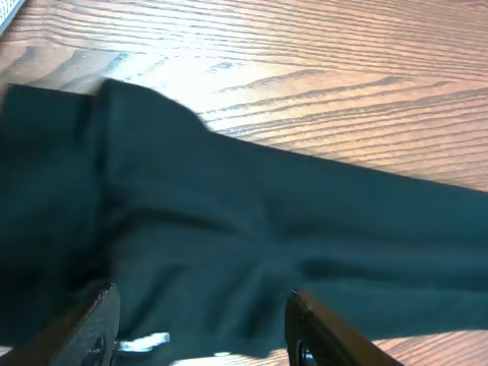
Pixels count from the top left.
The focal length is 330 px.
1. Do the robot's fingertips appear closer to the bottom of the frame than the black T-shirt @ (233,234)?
yes
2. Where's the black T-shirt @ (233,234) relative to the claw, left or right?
right
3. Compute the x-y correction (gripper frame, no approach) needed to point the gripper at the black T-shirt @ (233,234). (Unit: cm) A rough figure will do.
right: 2 and down: 9
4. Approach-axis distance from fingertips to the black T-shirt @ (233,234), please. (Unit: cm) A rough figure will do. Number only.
17
